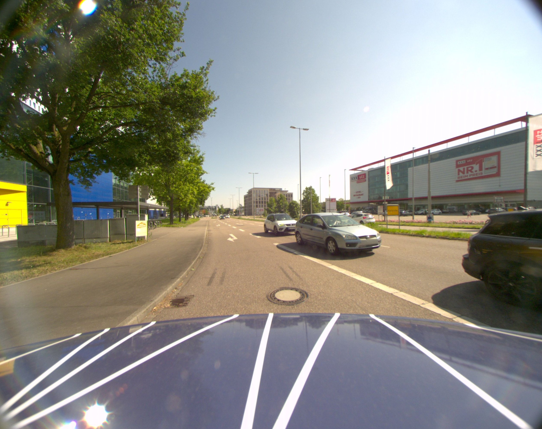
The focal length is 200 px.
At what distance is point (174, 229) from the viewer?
2335 cm

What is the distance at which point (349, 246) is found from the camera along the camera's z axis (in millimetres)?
6237

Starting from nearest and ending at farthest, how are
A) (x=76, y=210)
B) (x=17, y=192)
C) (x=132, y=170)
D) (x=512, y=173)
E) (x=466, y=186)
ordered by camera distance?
(x=132, y=170)
(x=17, y=192)
(x=76, y=210)
(x=512, y=173)
(x=466, y=186)

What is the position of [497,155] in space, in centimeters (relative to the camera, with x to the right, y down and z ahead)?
(7227, -1856, 6223)

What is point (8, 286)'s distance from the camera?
4.52m

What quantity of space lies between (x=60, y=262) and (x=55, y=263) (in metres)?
0.13

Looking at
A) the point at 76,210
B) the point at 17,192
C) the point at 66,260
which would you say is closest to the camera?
the point at 66,260

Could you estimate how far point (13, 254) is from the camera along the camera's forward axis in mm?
8745

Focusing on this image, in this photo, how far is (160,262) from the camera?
6.80 meters

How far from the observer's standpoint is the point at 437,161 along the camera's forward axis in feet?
259

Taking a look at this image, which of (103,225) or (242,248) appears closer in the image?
(242,248)

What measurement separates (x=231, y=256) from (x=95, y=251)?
5.88 meters

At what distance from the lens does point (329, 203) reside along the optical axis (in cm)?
5095

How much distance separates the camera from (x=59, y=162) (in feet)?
22.8

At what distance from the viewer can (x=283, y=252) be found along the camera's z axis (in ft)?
28.2

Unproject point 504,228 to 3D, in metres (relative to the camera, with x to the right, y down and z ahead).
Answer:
(3.79, 0.24, 3.17)

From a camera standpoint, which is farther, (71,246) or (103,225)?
(103,225)

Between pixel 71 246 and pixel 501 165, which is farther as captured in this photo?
pixel 501 165

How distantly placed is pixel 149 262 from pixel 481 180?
318 feet

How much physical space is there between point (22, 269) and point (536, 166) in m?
35.2

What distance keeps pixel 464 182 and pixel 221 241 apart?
94274 millimetres

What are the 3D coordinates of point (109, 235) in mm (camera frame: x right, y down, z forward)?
(-9408, 1229, 11490)

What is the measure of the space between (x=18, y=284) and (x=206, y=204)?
168ft
